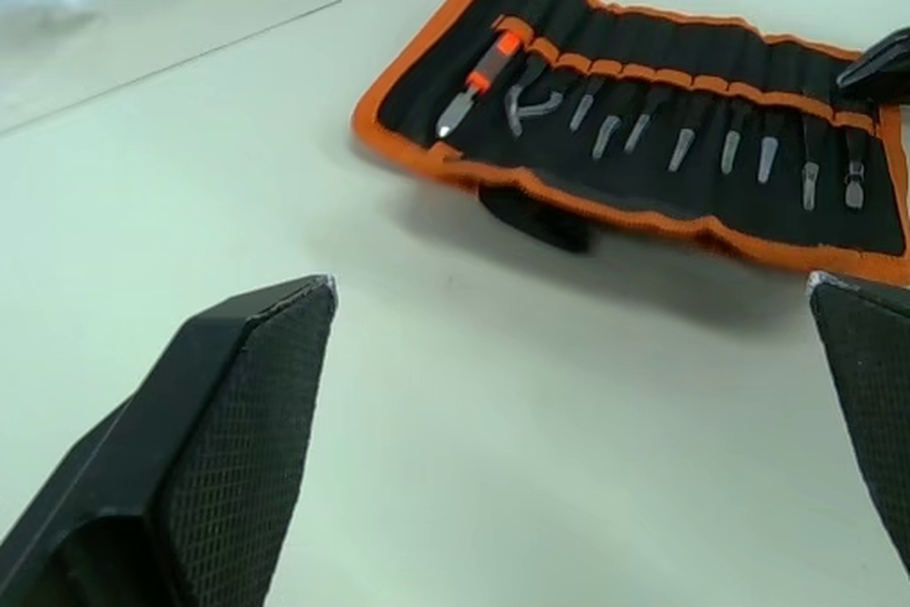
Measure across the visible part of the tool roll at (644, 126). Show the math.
Actual size: about 20.7 cm
Opposite edges: (414, 41), (908, 224)
Size in the image = sqrt((908 - 414)^2 + (224 - 41)^2) = 527 px
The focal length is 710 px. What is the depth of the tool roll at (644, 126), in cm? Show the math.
Distance from the camera = focal length * actual size / size in the image = 710 * 20.7 / 527 = 27.9 cm
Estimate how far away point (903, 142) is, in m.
0.299
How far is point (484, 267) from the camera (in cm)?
23.8
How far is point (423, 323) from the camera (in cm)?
22.0
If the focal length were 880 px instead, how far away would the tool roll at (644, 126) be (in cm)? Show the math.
Distance from the camera = focal length * actual size / size in the image = 880 * 20.7 / 527 = 34.6 cm
